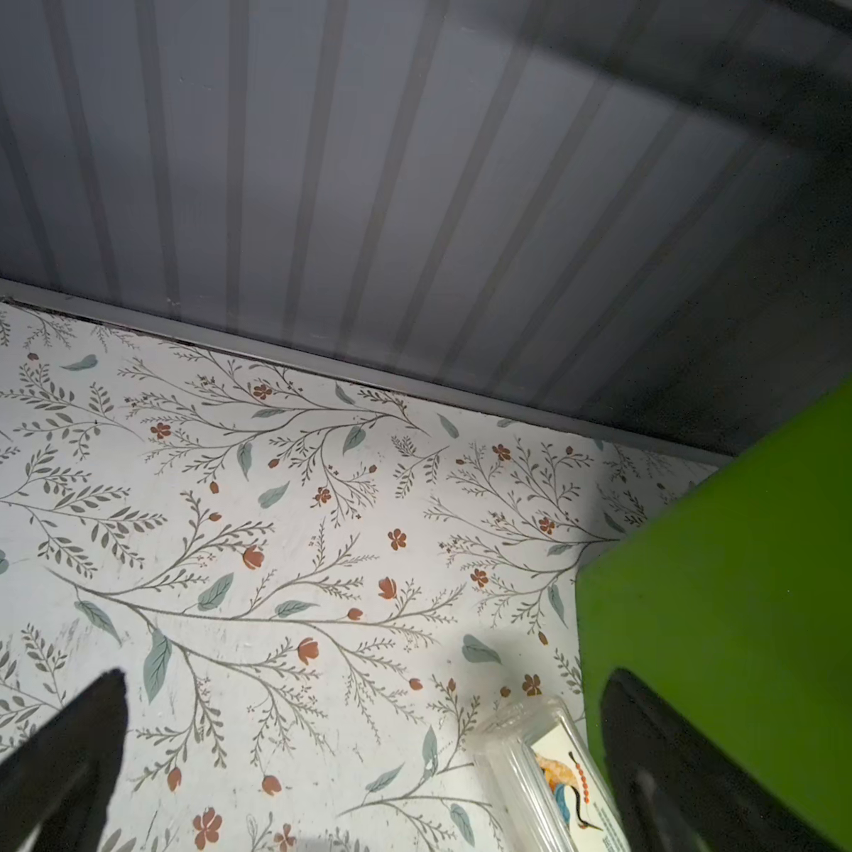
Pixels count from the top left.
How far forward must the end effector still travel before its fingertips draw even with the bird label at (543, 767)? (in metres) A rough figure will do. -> 0.10
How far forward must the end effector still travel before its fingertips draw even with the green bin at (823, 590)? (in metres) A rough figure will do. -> 0.10
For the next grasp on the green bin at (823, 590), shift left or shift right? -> right
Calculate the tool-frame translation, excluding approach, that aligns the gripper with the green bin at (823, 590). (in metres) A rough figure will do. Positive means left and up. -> [-0.21, -0.07]
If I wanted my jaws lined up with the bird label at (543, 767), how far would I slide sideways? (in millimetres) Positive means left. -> -108
